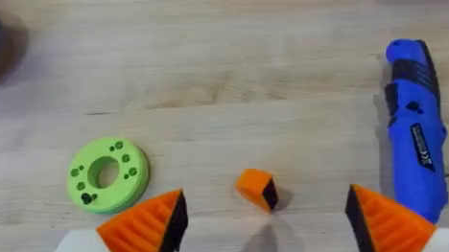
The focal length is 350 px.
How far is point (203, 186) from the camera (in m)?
0.397
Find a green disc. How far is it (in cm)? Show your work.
Position in the image: (106, 151)
Opposite edges: (67, 175), (148, 175)
Apparent size = 148 - 67 = 81 px
Real size ≈ 9.2 cm
Distance from the camera = focal length · real size / apparent size = 350 · 9.2 / 81 = 39.8 cm
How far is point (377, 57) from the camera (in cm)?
42.3
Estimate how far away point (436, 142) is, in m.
0.344
